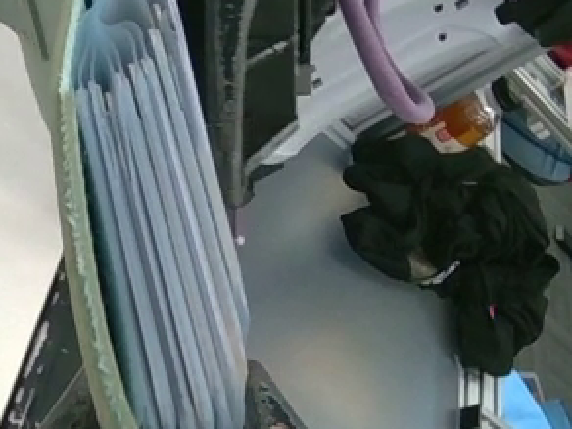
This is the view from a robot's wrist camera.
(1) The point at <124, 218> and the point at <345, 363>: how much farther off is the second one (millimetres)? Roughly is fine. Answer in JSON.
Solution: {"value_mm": 732}
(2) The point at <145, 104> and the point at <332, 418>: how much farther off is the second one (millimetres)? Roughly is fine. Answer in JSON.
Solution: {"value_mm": 676}
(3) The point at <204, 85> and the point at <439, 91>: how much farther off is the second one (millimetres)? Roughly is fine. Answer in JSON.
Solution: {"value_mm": 779}
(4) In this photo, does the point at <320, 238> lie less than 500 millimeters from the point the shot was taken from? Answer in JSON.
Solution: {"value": false}
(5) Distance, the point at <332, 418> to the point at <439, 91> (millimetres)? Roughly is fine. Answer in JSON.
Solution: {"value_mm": 387}
